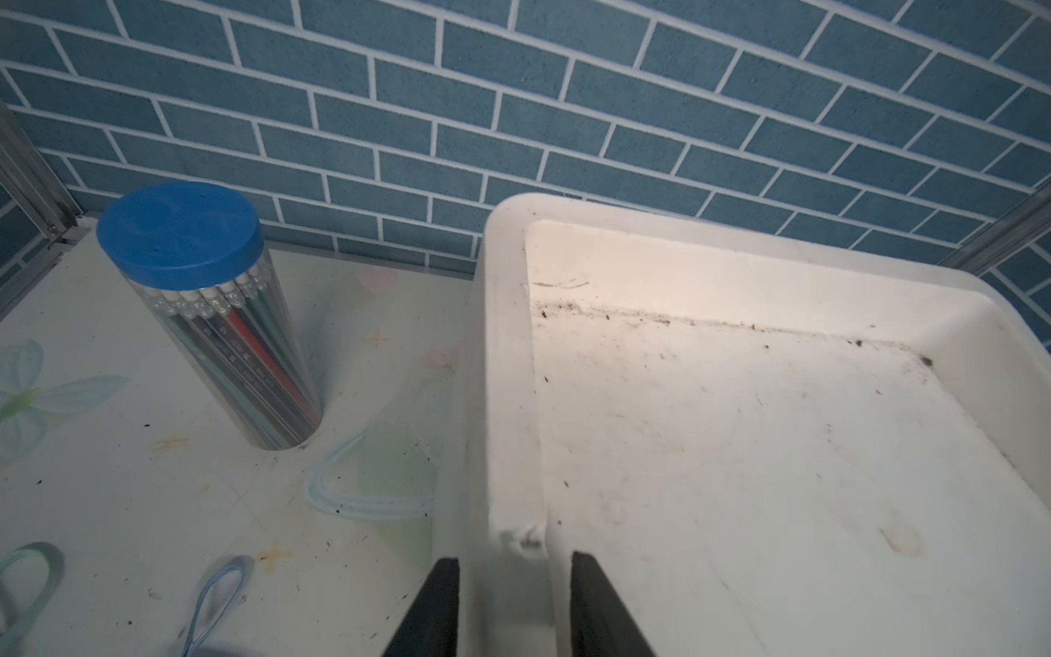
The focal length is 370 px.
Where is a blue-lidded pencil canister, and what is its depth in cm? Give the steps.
Location: (180, 236)
Edge pixels: (177, 345), (274, 272)
Span in pixels = sqrt((274 - 177)**2 + (345 - 272)**2) = 121 px
True span ~ 6.8 cm
Depth = focal length * true span / span in pixels = 370 * 6.8 / 121 = 20.8 cm
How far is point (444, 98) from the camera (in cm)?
36.4
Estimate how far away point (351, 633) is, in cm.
27.2
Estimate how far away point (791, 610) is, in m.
0.109
